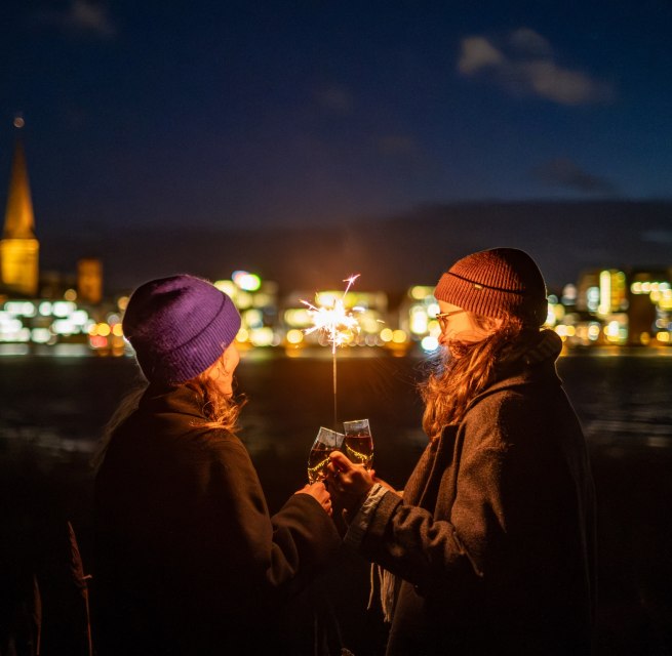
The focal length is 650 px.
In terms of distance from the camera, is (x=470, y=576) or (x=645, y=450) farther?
(x=645, y=450)

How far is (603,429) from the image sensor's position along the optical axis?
50.7ft

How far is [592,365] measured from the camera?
52.5 meters

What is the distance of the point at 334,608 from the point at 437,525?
325 centimetres

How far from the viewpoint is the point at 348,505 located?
2.28 metres

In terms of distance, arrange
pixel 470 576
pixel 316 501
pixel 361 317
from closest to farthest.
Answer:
pixel 470 576 → pixel 316 501 → pixel 361 317

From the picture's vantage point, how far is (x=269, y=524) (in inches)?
83.7

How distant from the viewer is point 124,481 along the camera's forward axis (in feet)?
6.75

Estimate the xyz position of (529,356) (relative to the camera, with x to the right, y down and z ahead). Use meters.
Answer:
(0.65, 0.10, 2.21)

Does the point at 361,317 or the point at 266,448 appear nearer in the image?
the point at 361,317

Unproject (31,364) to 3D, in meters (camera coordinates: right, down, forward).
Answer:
(-24.17, 2.89, 51.78)

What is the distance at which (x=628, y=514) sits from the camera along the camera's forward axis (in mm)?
7281

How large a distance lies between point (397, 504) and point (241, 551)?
1.77ft

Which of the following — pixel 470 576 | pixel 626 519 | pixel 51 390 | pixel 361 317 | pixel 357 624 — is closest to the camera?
pixel 470 576

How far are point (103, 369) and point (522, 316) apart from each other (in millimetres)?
46320

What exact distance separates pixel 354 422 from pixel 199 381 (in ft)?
2.35

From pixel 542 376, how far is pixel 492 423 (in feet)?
0.84

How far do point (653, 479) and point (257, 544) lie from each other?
344 inches

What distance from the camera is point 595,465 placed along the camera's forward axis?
406 inches

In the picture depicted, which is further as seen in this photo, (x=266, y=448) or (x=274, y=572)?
(x=266, y=448)

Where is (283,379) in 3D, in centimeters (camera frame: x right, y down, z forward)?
(-277, 274, 3456)

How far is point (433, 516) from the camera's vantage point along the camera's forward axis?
7.37ft

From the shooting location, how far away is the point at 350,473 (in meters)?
2.30
